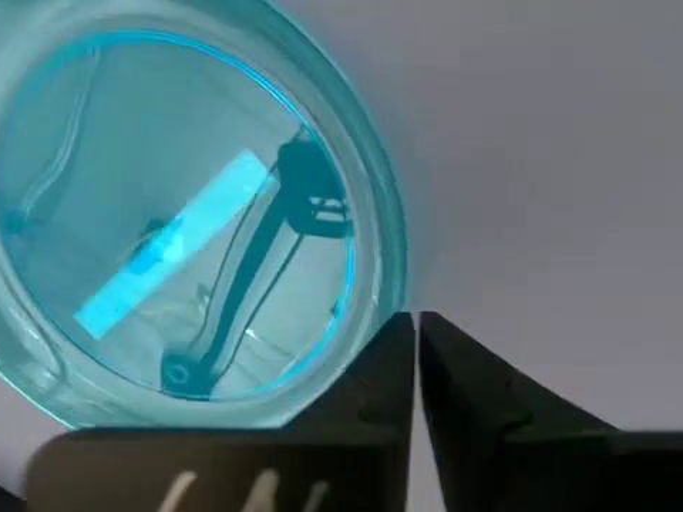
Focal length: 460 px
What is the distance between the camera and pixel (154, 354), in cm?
17.3

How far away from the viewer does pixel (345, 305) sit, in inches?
5.9

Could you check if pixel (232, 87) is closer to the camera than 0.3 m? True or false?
true

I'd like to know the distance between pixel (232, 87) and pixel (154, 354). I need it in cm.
10.0

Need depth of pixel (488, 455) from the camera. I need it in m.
0.059

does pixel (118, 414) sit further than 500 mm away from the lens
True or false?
false

